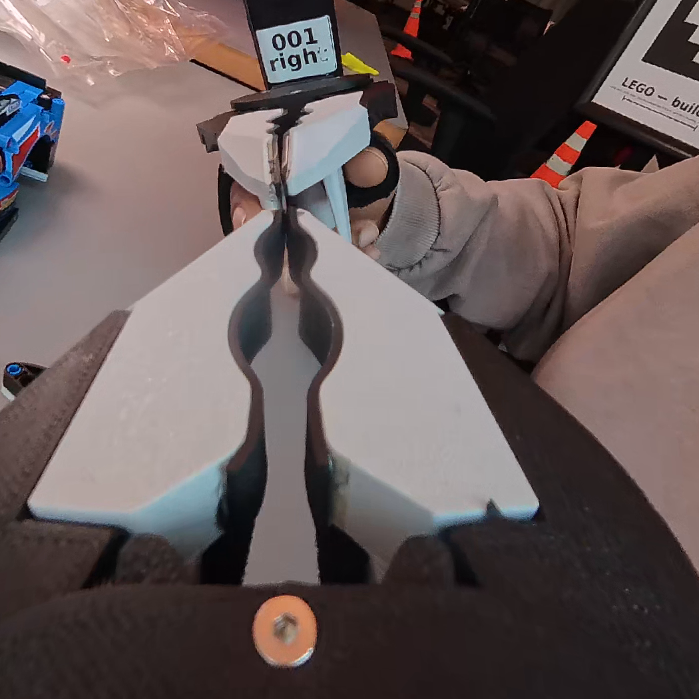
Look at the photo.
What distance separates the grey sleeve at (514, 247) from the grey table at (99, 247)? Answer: 11.1 inches
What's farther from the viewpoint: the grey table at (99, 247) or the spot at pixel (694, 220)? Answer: the spot at pixel (694, 220)
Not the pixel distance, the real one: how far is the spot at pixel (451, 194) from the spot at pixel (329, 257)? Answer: 10.8 inches
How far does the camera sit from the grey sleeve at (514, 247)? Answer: 15.5 inches
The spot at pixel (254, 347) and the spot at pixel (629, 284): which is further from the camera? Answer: the spot at pixel (629, 284)
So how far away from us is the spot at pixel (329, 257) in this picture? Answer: 4.3 inches
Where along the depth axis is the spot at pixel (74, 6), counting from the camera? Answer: 16.9 inches
